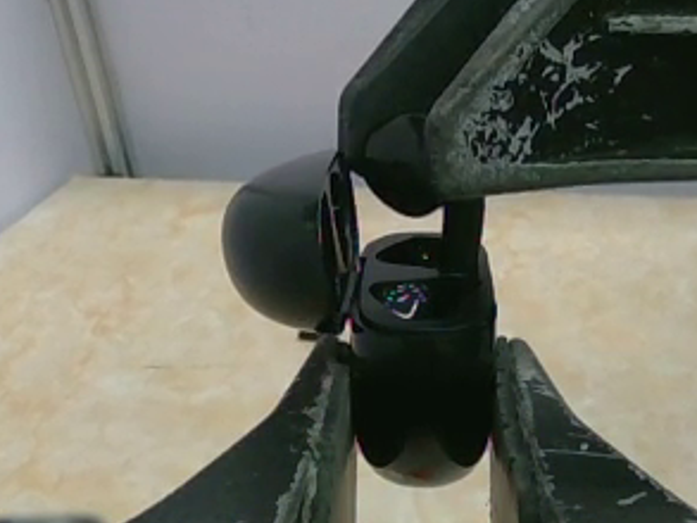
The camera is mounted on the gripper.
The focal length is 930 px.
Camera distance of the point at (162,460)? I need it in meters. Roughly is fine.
0.54
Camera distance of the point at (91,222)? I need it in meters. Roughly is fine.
0.83
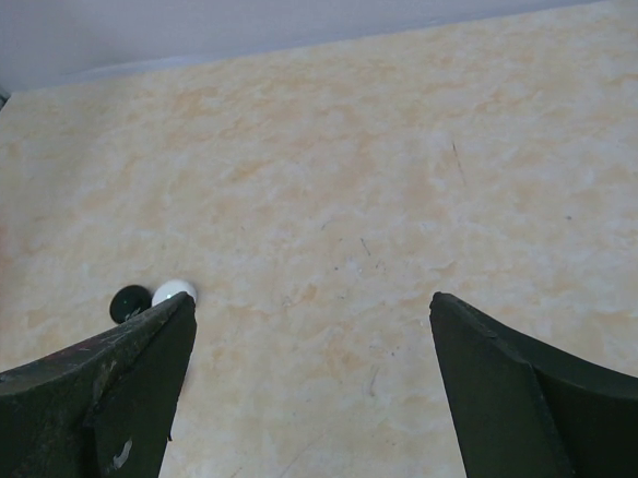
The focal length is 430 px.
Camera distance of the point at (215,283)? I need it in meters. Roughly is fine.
0.48
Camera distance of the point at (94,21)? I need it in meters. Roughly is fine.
0.71
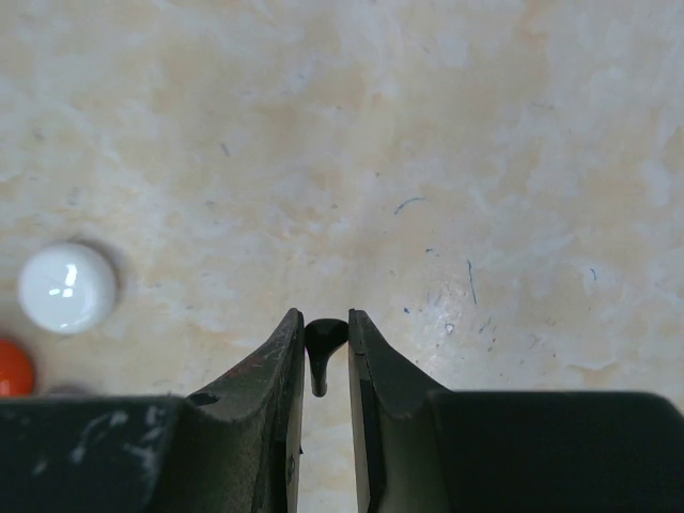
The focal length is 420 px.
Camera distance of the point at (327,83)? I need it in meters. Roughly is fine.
0.22
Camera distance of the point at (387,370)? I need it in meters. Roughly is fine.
0.09
